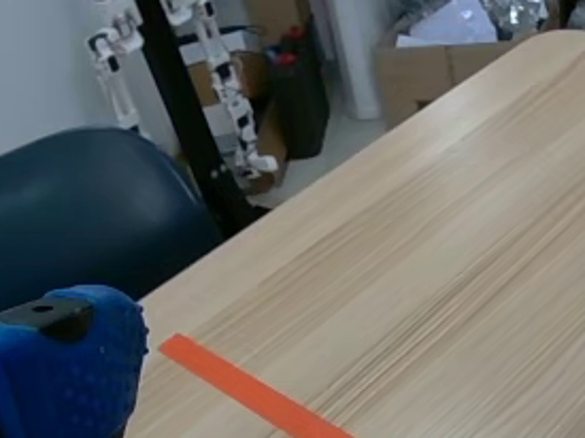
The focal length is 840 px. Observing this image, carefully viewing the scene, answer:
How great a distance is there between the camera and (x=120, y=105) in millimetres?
1941

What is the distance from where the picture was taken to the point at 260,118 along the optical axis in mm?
2382

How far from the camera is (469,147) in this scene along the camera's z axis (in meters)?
0.70

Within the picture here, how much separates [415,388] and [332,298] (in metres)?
0.12

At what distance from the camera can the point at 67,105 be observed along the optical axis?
6.237 feet

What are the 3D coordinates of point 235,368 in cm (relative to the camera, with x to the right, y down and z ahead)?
(-3.6, 9.6, 53.4)

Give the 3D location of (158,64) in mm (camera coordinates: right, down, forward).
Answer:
(-294, -339, 1998)

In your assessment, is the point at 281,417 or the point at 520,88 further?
the point at 520,88

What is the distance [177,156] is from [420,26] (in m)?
0.78

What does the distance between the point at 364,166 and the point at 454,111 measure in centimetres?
11.0

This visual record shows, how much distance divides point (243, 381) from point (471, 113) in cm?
35.9

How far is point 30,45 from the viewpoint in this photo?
5.969 ft

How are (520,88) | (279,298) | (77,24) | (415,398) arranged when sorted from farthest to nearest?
1. (77,24)
2. (520,88)
3. (279,298)
4. (415,398)

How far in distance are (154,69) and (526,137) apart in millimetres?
1434

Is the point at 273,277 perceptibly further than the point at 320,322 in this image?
Yes

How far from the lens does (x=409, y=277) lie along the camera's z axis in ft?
1.86

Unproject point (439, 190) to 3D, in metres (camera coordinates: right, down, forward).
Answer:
(0.115, -0.022, 0.655)

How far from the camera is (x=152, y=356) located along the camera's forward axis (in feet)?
1.87

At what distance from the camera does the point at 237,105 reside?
2179 mm

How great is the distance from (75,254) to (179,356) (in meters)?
0.21

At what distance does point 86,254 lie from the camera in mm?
734

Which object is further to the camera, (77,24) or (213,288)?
(77,24)

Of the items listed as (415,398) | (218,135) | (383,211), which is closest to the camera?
(415,398)
